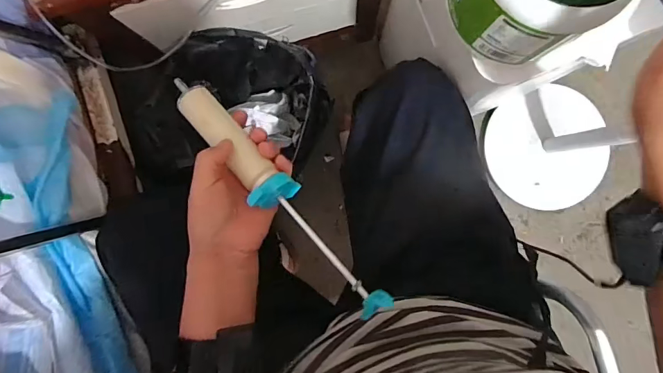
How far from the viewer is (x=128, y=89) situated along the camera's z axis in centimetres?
65.7

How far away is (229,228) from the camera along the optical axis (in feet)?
1.265

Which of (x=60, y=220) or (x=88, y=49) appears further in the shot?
(x=88, y=49)

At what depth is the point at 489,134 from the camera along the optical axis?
2.980 ft

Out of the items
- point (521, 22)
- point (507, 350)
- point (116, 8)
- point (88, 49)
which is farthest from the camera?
point (88, 49)

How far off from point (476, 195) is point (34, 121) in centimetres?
54.0

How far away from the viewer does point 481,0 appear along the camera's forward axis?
34.7cm

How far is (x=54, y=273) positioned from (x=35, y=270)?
0.97 inches

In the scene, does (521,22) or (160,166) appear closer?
(521,22)

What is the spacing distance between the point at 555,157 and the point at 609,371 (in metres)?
0.527

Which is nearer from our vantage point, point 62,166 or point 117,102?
point 62,166

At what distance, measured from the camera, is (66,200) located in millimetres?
524

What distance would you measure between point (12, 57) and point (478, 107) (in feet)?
2.683

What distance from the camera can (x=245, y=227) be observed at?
39.4cm

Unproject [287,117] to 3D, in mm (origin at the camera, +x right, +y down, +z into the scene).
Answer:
(-90, -145, 859)

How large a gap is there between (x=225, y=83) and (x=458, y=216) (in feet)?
1.635

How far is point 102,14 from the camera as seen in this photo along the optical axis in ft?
1.793

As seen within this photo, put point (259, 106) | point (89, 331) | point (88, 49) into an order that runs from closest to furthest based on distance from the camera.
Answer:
point (89, 331) < point (88, 49) < point (259, 106)

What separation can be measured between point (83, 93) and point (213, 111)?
340 mm

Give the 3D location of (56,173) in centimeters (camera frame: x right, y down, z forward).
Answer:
(-32.2, -1.7, 50.7)

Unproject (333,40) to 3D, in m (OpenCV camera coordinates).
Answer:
(0.006, -0.358, 0.989)

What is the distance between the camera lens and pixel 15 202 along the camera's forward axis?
1.575 feet

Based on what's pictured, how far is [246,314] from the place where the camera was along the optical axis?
0.387 meters
